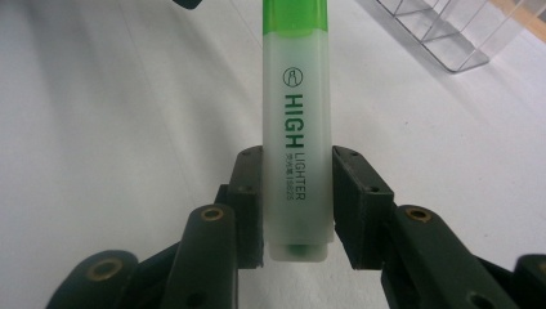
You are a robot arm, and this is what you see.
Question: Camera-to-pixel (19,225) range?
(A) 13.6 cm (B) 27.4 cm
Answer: (A) 13.6 cm

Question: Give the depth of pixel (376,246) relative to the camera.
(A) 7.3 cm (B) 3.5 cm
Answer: (A) 7.3 cm

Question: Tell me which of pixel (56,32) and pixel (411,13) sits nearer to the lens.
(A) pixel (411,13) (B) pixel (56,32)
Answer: (B) pixel (56,32)

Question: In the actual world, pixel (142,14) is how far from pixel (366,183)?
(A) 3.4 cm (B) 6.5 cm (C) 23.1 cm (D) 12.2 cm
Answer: (C) 23.1 cm

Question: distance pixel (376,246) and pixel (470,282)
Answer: 2.5 cm.

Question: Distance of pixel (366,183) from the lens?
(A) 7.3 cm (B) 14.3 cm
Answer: (A) 7.3 cm

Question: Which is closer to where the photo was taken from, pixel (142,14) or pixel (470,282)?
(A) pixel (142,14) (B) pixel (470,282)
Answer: (B) pixel (470,282)

